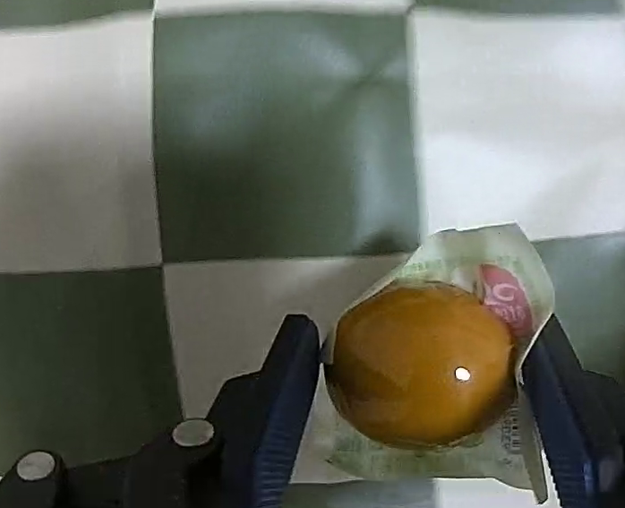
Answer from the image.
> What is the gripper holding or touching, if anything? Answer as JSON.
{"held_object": "round brown egg-like item in a plastic packet"}
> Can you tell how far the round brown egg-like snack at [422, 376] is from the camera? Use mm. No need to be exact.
roughly 103 millimeters
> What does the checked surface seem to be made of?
It seems to be a smooth, slightly shiny plastic or vinyl sheet.
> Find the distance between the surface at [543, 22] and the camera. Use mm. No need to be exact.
roughly 159 millimeters
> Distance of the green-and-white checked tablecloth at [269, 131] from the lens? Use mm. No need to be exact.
roughly 157 millimeters
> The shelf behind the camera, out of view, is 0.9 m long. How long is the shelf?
0.9 m long
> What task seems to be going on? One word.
Grasping
